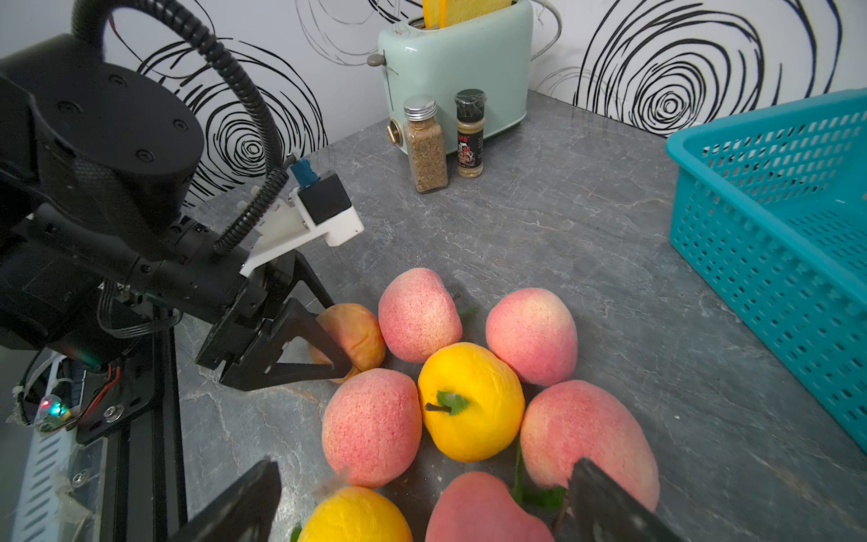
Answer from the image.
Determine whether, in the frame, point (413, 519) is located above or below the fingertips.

below

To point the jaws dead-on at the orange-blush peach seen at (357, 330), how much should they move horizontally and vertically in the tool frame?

0.059 m left; 0.072 m down

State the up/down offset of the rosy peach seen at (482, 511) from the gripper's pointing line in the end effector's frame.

0.098 m down

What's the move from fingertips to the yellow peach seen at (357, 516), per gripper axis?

0.038 m left; 0.103 m down; 0.031 m forward

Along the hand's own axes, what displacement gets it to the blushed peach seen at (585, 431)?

0.094 m right; 0.070 m down; 0.057 m forward

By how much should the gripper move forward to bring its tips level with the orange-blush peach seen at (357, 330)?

0.148 m

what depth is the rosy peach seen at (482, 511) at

0.167 m

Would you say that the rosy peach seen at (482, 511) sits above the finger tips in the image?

no

